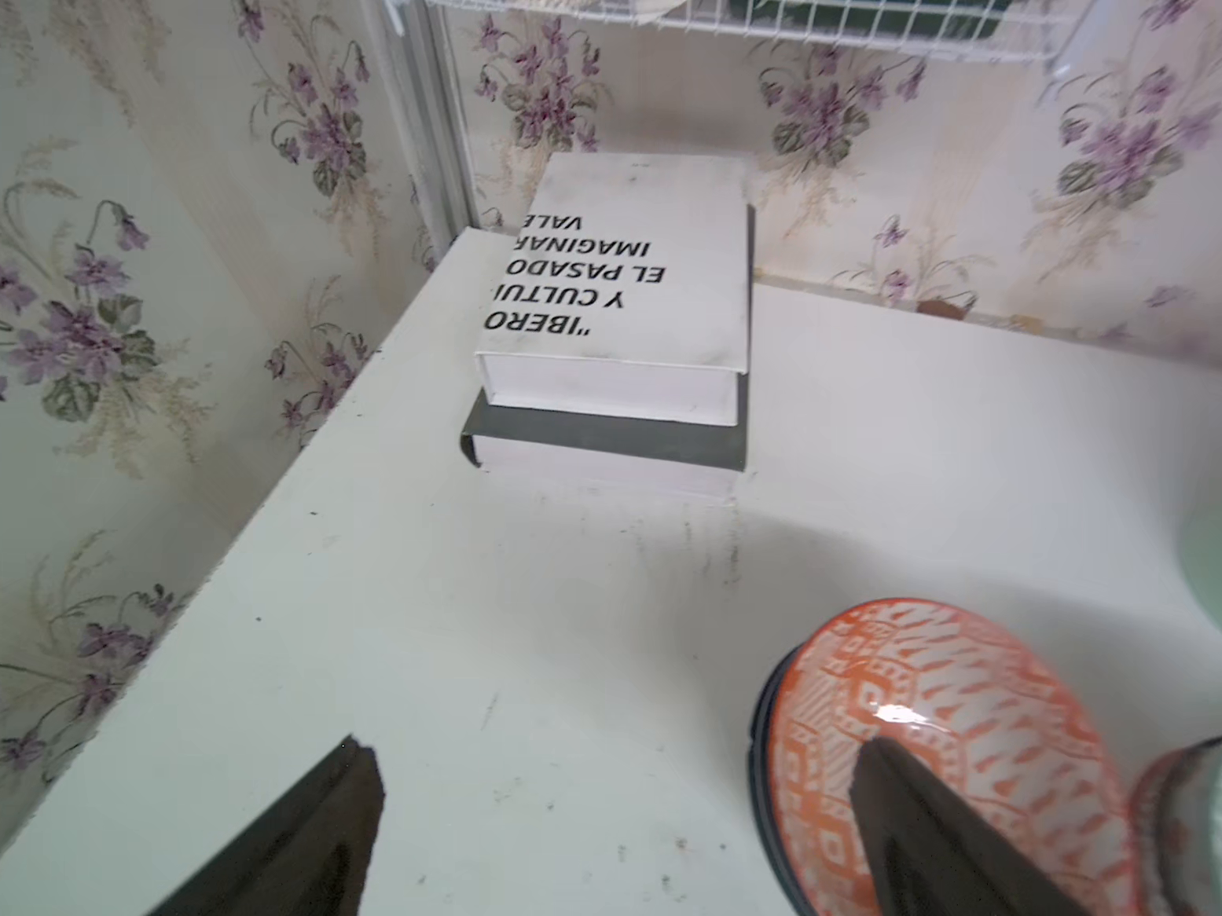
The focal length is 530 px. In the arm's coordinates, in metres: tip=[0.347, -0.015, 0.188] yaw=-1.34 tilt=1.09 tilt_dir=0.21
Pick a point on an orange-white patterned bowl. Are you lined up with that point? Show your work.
Orange-white patterned bowl: at (962, 736)
Going straight down, the gripper lands at: (605, 828)
Offset right in the picture ≈ 0.145 m
Offset up in the picture ≈ 0.028 m
Picture right, in the arm's axes = (cos(yaw), sin(yaw)) = (cos(-1.34), sin(-1.34)) = (0.229, -0.973)
Picture up, in the arm's axes = (-sin(yaw), cos(yaw)) = (0.973, 0.229)
Move = offset right × picture right + offset up × picture up = 0.145 × (0.229, -0.973) + 0.028 × (0.973, 0.229) = (0.060, -0.135) m
Goal = tip + move = (0.347, -0.015) + (0.060, -0.135) = (0.407, -0.150) m
Distance to move = √(0.060² + (-0.135)²) = 0.148 m
Lined up (within 0.02 m)? 0.148 ≥ 0.02, so no
